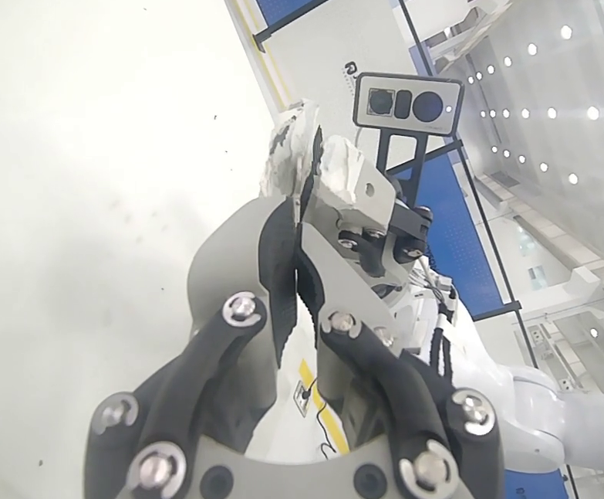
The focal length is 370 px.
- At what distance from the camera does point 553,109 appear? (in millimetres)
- 6334 millimetres
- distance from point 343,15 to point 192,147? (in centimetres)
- 262 centimetres
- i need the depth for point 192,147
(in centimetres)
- 38 centimetres
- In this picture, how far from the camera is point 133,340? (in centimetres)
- 24 centimetres
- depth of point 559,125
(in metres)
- 6.34 metres
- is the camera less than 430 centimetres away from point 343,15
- yes
